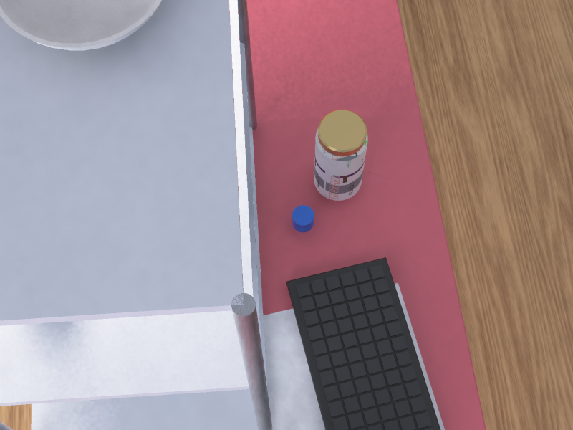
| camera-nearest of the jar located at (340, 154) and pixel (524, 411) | jar located at (340, 154) |
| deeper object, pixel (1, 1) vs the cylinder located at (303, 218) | cylinder located at (303, 218) |
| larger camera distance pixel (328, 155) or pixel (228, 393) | pixel (328, 155) |
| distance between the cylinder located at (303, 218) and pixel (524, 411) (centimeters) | 90.6 |
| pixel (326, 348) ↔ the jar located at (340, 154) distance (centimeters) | 23.5 |
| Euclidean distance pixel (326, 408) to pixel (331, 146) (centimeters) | 30.8 |
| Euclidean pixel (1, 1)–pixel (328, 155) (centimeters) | 57.2 |
